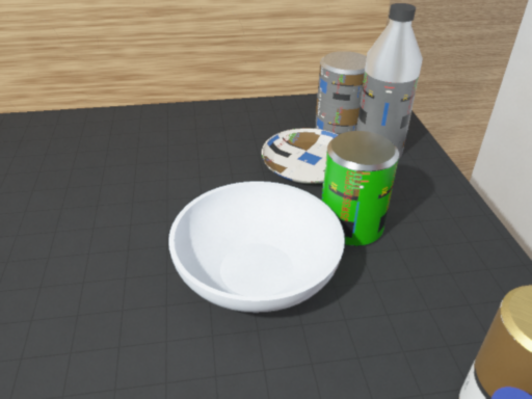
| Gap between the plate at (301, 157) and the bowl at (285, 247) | 67 mm |
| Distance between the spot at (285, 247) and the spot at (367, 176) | 123 mm |
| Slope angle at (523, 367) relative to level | 90 deg |
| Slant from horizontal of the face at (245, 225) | 35 deg |
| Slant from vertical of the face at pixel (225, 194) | 10 deg |
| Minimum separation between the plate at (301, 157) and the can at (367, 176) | 35 mm |
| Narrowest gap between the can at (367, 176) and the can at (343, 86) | 150 mm |
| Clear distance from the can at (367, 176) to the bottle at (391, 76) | 107 mm |
